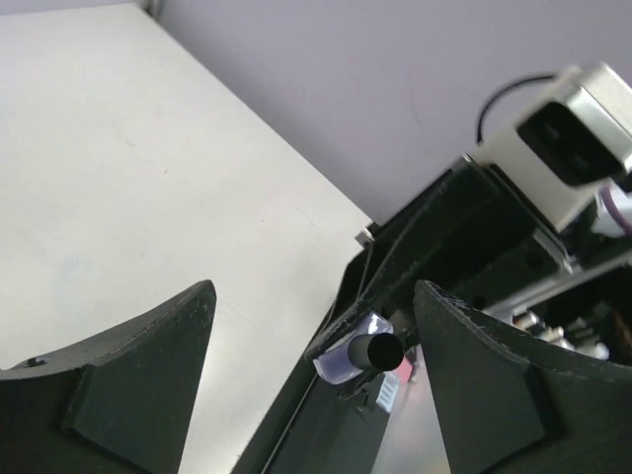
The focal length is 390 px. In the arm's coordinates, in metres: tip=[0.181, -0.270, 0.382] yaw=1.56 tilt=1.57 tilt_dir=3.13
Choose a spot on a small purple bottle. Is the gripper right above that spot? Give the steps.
Small purple bottle: at (360, 351)
Where the gripper would land: (134, 453)
Gap right in the picture: about 0.036 m
Gap up in the picture: about -0.011 m, ignoring height (the point only appears above the landing spot because of the viewpoint)
Picture right, in the arm's axes = (cos(yaw), sin(yaw)) = (cos(1.56), sin(1.56)) = (0.011, 1.000)
Picture up, in the arm's axes = (-sin(yaw), cos(yaw)) = (-1.000, 0.011)
Move = gap right * picture right + gap up * picture up = 0.036 * (0.011, 1.000) + (-0.011) * (-1.000, 0.011) = (0.011, 0.036) m
New position = tip + move = (0.181, -0.270) + (0.011, 0.036) = (0.192, -0.234) m
Length of the move = sqrt(0.011^2 + 0.036^2) = 0.038 m
Lined up (within 0.02 m)? 0.038 >= 0.02, so no
